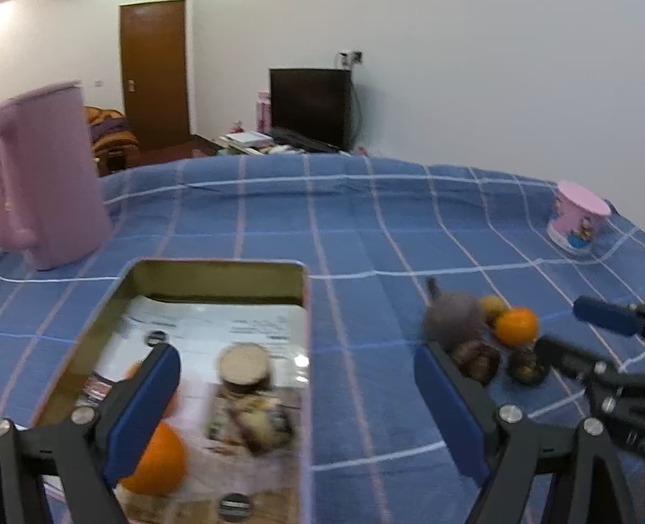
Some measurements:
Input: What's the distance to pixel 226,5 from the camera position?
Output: About 94.1 inches.
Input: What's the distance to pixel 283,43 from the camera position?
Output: About 77.1 inches.
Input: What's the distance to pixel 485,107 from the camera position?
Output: About 42.1 inches.
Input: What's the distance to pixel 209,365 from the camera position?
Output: About 8.5 inches.
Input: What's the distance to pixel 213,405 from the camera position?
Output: About 7.5 inches.
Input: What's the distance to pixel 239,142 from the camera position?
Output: About 80.8 inches.
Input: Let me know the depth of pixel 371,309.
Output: About 11.0 inches.
